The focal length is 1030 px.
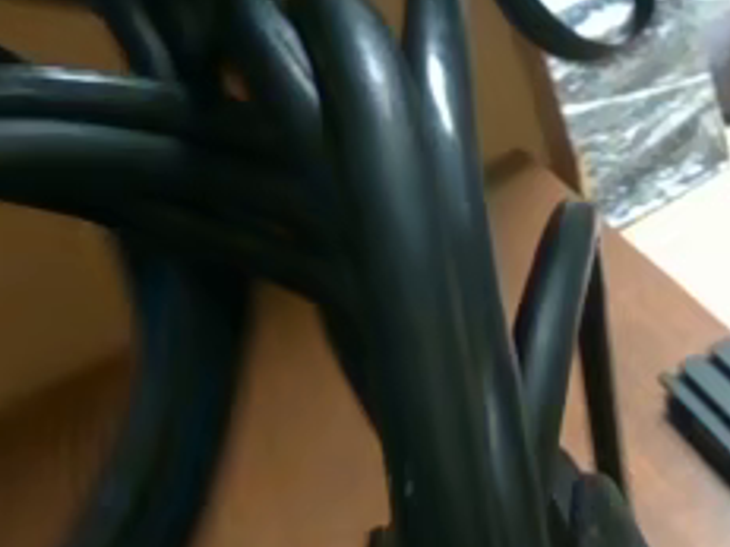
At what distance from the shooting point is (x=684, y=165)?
2.15 metres

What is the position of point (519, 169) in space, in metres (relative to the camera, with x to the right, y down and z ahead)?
(0.131, -0.087, 0.847)

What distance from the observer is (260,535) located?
627mm

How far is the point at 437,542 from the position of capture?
7.2cm

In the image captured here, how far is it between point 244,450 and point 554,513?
0.63 metres

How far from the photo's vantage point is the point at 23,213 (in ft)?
2.64

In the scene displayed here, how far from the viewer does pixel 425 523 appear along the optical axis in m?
0.07

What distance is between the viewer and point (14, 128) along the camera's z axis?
3.89 inches

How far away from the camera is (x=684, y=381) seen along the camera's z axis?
21.77 inches

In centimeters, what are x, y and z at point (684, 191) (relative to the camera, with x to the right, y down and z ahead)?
(70.1, -17.8, 217.3)

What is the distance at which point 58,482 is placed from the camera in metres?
0.76

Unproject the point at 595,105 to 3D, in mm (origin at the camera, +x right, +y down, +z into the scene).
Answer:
(475, -343, 2046)

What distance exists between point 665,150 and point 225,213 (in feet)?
7.03

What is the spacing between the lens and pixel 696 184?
2.16m
